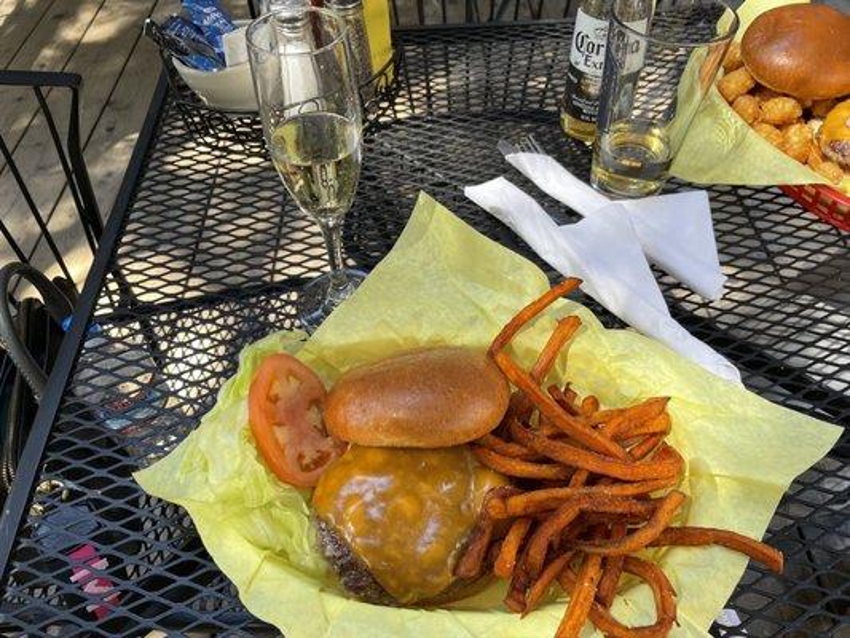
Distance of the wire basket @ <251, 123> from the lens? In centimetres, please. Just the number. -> 96.9
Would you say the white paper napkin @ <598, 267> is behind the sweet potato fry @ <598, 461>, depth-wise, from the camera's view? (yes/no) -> yes
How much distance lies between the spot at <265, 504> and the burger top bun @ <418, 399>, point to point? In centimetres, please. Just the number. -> 10.7
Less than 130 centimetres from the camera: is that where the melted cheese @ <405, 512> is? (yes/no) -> yes
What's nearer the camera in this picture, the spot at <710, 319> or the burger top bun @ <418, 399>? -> burger top bun @ <418, 399>
